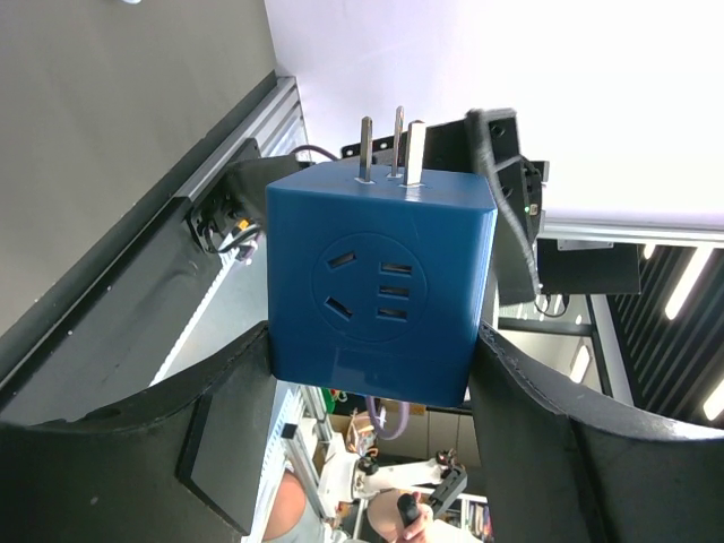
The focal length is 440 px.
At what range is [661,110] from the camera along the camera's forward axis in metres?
0.693

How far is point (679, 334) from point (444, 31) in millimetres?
3458

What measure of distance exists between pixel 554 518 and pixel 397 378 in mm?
57

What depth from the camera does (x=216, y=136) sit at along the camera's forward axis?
56.8 centimetres

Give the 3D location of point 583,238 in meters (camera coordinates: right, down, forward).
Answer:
(0.424, -0.067, 0.865)

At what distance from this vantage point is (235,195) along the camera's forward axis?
1.839ft

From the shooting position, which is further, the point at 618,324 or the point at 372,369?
the point at 618,324

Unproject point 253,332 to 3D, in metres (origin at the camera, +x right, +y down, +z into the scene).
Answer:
(-0.033, 0.017, 0.128)

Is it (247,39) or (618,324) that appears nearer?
(247,39)

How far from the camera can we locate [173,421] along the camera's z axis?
0.071 m

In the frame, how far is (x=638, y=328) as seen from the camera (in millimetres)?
3834

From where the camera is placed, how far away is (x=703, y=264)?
306.3 centimetres

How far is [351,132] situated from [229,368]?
789 millimetres

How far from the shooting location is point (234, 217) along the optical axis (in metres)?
0.589

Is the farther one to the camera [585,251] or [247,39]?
[585,251]

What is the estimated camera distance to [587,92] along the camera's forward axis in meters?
0.700

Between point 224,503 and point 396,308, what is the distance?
0.060 meters

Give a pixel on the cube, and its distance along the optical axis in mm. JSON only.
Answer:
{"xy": [379, 289], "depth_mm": 116}
